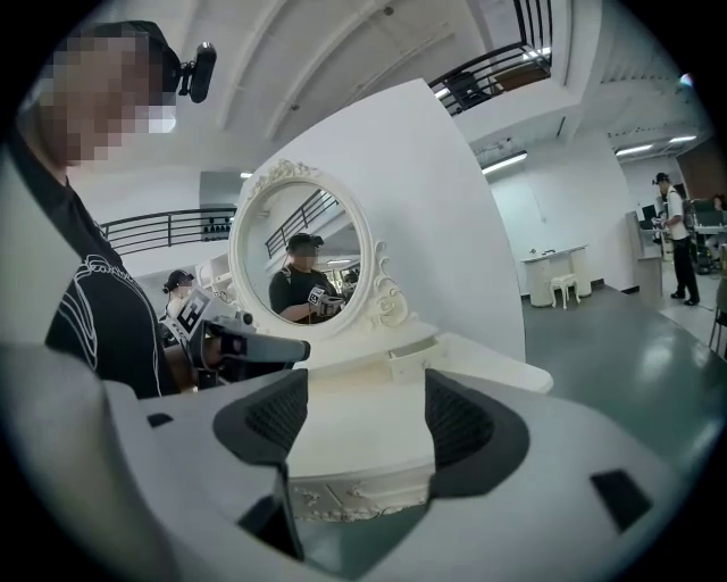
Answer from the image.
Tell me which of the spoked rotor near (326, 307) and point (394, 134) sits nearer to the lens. I can't find the spoked rotor in this picture.
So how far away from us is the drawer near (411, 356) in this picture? Looks like 0.410 m.
